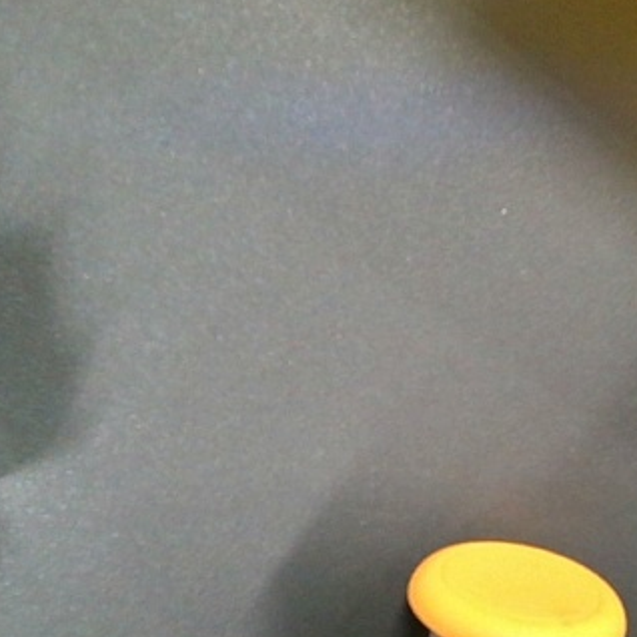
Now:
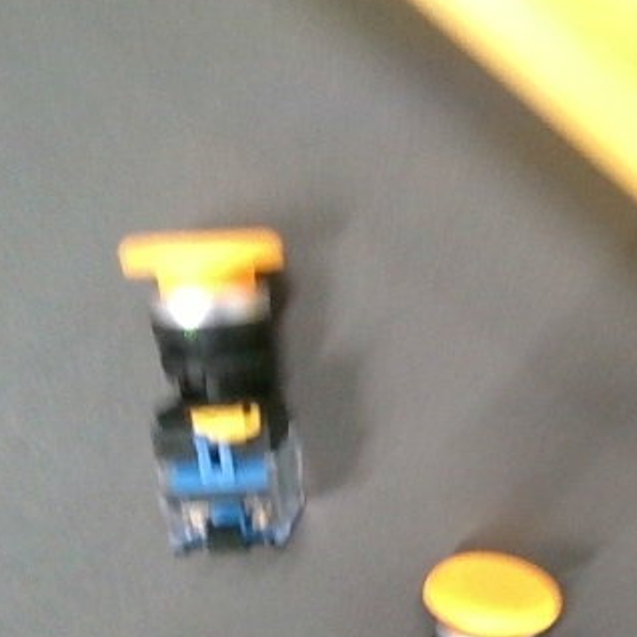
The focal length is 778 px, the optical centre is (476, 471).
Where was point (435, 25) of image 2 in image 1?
out of view
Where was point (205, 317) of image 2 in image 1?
out of view
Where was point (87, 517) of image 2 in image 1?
out of view
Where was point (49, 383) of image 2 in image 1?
out of view
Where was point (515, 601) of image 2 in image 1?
moved
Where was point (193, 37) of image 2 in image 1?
out of view
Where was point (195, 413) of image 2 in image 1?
out of view
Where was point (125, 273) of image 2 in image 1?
out of view
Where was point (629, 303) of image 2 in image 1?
[491, 117]
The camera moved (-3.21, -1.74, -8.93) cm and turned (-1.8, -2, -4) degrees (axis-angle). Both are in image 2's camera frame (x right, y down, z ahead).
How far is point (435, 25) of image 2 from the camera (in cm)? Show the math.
Same point in image 1: out of view, so can't triangulate
Depth by eye ~ 19.8 cm
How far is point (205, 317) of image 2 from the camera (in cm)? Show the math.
Same point in image 1: out of view, so can't triangulate
Depth by eye ~ 18.6 cm
